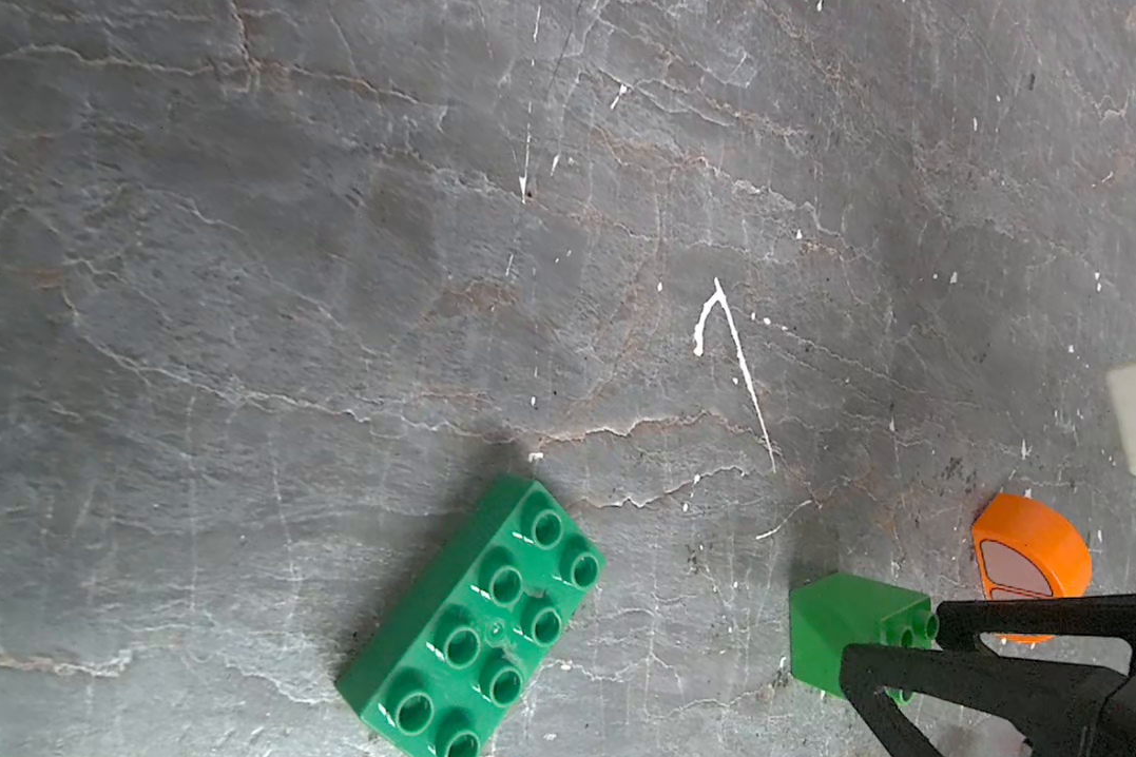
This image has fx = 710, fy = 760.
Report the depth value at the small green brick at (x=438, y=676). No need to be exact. Depth: 16 centimetres.
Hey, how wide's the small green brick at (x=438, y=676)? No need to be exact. 4 centimetres, roughly.
